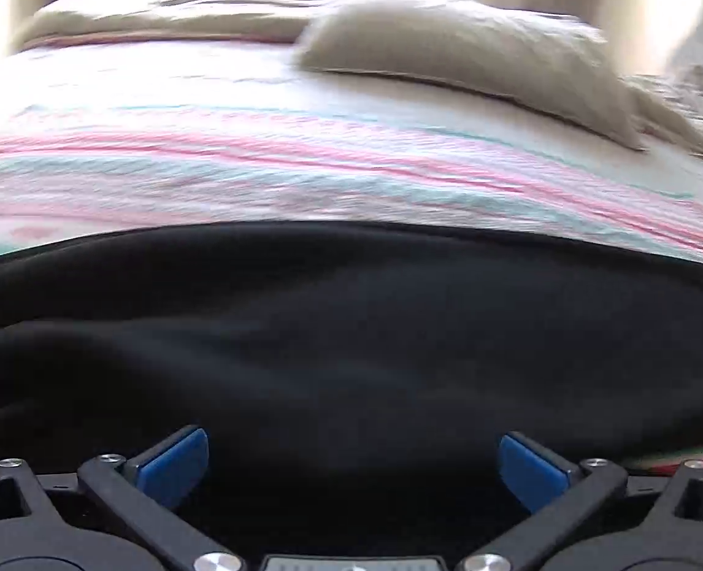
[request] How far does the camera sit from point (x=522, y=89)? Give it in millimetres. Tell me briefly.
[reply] The camera sees point (x=522, y=89) at a depth of 660mm.
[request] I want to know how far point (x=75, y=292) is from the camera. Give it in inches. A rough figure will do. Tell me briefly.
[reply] The camera sees point (x=75, y=292) at a depth of 8in.
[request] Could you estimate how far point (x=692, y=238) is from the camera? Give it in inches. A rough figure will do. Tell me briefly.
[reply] Measured from the camera, point (x=692, y=238) is 17in away.
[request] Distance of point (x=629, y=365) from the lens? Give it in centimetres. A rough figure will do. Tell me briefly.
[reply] From the viewpoint of this photo, point (x=629, y=365) is 24cm away.
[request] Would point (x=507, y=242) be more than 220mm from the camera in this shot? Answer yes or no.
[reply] yes
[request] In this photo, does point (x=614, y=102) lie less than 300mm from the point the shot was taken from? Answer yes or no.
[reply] no
